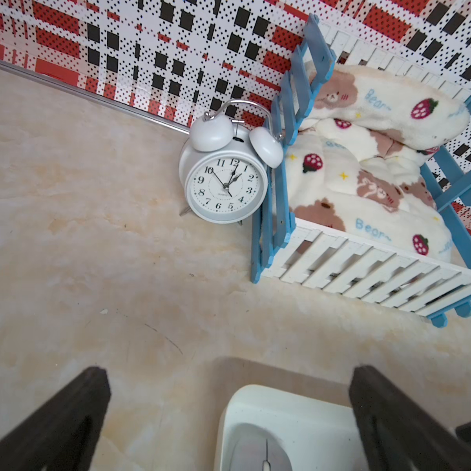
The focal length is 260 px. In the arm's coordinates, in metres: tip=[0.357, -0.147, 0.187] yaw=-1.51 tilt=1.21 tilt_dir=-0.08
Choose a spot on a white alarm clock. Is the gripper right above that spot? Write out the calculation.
White alarm clock: pixel (223, 184)
Going straight down, the gripper lands at: (154, 435)
Error right in the image ≈ 0.033 m
Error up in the image ≈ 0.230 m
Image right, in the arm's axes = (cos(yaw), sin(yaw)) = (cos(-1.51), sin(-1.51)) = (0.061, -0.998)
Image up, in the arm's axes = (-sin(yaw), cos(yaw)) = (0.998, 0.061)
Move = error right * image right + error up * image up = 0.033 * (0.061, -0.998) + 0.230 * (0.998, 0.061) = (0.232, -0.019) m
Goal = tip + move = (0.357, -0.147) + (0.232, -0.019) = (0.589, -0.166) m
Length of the move = sqrt(0.232^2 + (-0.019)^2) = 0.233 m
Lined up (within 0.02 m)? 0.233 >= 0.02, so no
